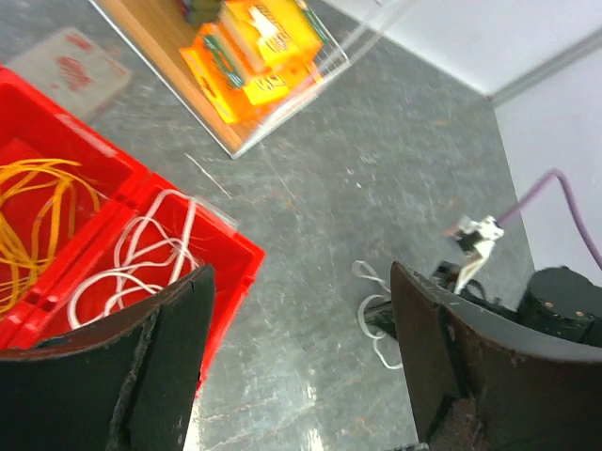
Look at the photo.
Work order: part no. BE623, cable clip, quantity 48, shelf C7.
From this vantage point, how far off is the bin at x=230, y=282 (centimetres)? about 32.9 cm
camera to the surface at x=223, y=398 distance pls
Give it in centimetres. about 35.2 cm
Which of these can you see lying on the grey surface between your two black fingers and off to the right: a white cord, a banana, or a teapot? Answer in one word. Cord
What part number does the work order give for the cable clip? The work order gives the part number BE623.
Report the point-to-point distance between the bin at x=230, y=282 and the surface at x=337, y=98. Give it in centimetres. about 37.8 cm
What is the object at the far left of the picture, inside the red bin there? It is a loose bundle of yellow strands that look like cables or cords.
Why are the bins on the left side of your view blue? They aren't blue; the bins on the left are red.
